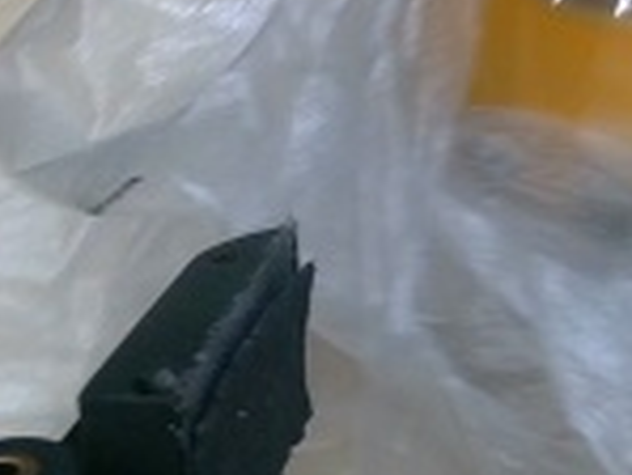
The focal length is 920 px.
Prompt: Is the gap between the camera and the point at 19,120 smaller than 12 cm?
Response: No.

